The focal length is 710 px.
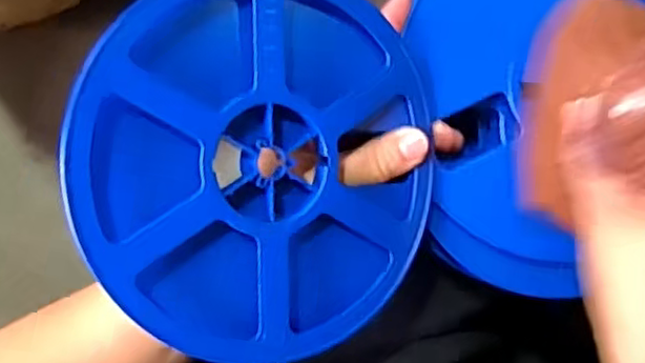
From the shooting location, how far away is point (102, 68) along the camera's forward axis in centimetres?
27.8

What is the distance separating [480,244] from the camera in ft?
1.228

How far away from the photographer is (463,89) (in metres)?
0.361

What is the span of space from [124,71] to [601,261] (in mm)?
226

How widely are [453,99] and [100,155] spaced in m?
0.176

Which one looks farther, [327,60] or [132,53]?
[327,60]

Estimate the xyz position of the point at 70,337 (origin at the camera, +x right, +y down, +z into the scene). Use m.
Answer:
(-0.124, 0.076, 0.338)

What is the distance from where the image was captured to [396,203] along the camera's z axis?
13.86 inches

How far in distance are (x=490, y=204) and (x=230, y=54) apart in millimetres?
156

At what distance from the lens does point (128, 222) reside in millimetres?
290

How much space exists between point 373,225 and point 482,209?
0.204ft

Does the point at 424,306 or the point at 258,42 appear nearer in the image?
the point at 258,42

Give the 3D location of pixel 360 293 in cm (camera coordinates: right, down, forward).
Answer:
(1.7, 5.3, 34.4)

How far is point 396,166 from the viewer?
0.347m

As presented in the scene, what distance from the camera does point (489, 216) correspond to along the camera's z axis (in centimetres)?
37.2

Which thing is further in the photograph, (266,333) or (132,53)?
(266,333)

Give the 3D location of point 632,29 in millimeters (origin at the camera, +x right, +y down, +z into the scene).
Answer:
(140, -70, 340)

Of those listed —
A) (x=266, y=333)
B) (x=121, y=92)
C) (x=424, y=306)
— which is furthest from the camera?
(x=424, y=306)

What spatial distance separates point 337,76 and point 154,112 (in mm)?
89

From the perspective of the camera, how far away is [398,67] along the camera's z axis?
1.124 ft

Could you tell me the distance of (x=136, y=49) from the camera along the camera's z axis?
11.20 inches

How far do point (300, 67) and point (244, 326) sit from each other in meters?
0.119

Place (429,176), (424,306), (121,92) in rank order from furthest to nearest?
(424,306), (429,176), (121,92)
